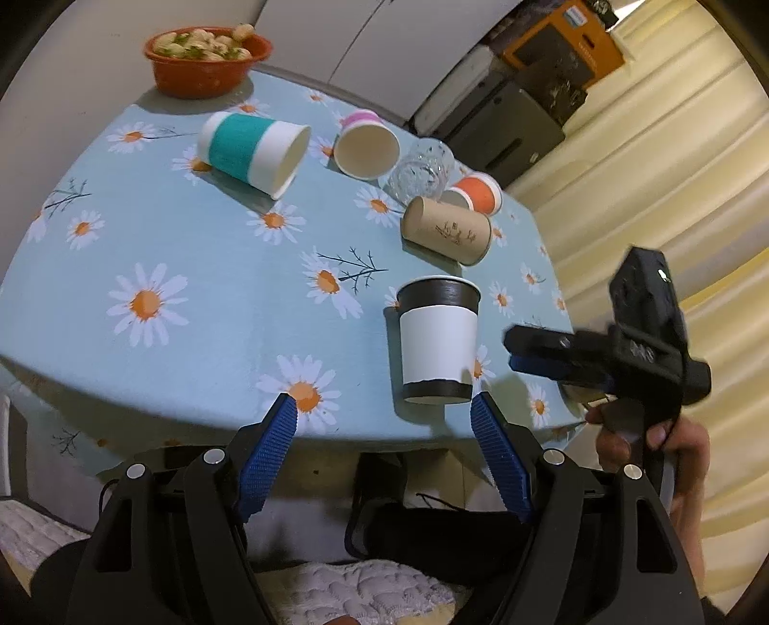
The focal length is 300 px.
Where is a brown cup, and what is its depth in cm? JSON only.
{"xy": [447, 229], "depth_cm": 30.0}
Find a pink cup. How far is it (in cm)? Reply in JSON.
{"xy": [365, 143], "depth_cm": 29.2}
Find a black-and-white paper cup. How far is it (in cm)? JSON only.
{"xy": [439, 340], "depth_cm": 21.7}
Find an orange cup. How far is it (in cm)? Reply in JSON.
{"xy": [476, 192], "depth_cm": 36.5}
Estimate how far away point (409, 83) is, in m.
1.195
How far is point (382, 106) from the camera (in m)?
1.333
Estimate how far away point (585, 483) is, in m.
0.066
